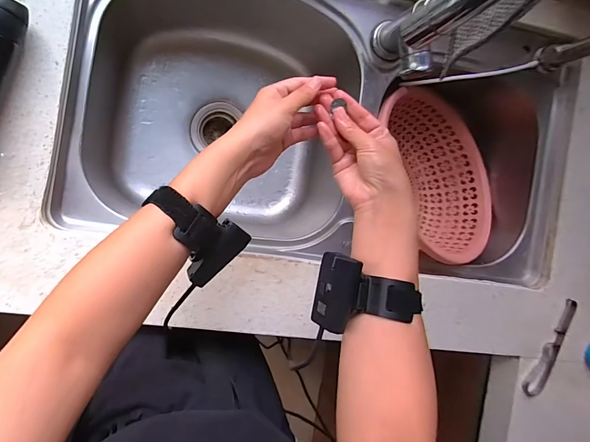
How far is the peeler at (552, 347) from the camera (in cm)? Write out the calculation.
Opposite edges: (577, 303), (526, 396)
Physical span: about 17.0 cm
Apparent span = sqrt((577 - 526)^2 + (396 - 303)^2) = 106 px
Focal length: about 360 px
Distance from the camera = focal length * physical span / apparent span = 360 * 17.0 / 106 = 57.7 cm
